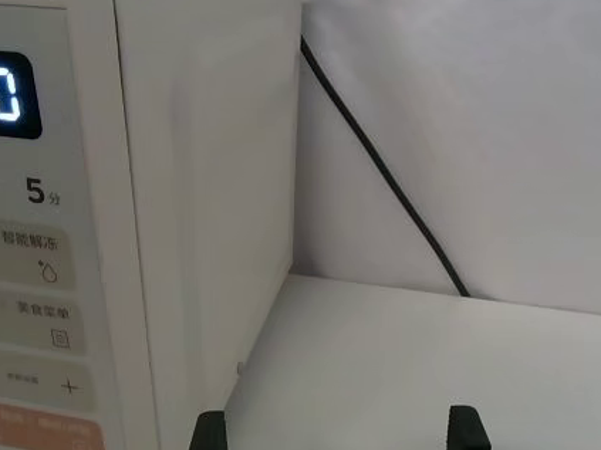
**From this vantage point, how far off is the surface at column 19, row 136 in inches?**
6.3in

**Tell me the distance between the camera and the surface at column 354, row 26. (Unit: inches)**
15.8in

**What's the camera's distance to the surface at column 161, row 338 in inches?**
8.6in

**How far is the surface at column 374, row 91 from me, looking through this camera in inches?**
16.5in

